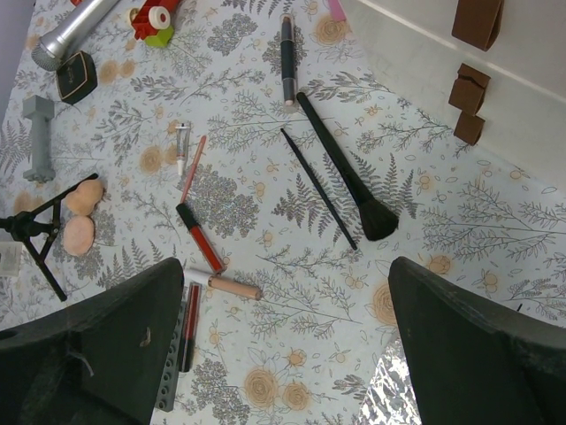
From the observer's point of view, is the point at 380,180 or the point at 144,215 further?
the point at 144,215

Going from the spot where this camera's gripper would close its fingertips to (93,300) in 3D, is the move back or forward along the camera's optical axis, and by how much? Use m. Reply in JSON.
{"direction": "back", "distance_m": 0.050}

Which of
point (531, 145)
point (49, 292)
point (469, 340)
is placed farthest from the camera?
point (49, 292)

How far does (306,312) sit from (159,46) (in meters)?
0.421

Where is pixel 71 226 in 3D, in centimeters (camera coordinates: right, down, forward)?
(-31.0, 2.0, 55.9)

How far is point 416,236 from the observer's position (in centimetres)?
37.0

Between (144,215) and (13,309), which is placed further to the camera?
(13,309)

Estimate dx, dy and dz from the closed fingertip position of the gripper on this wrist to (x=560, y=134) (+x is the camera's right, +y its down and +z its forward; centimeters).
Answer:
(17.6, -7.0, 9.1)

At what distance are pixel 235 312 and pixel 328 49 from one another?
1.057ft

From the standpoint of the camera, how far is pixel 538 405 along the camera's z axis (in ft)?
0.198

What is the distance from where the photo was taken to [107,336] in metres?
0.088

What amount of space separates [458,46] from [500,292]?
0.218 meters

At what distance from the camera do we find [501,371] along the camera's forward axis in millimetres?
70

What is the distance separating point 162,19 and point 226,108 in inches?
6.07

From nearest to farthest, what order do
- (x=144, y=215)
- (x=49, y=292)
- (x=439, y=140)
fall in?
(x=439, y=140)
(x=144, y=215)
(x=49, y=292)

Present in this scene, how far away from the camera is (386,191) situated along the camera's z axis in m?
0.389

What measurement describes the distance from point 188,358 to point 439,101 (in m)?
0.383

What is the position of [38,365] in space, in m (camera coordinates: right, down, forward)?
(-0.041, 0.026, 0.064)

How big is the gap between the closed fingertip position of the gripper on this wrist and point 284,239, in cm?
27.9

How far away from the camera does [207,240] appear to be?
0.468 m

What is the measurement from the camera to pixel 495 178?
34.9cm

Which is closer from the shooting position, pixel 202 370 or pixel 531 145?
pixel 531 145

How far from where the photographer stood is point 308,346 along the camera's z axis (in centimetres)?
39.8

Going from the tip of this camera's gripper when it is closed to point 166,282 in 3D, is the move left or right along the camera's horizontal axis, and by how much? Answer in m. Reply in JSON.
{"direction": "left", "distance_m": 0.040}

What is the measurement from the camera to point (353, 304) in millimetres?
385

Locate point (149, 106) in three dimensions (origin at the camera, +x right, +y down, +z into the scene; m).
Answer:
(-0.189, -0.150, 0.547)

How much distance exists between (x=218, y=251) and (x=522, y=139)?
0.329m
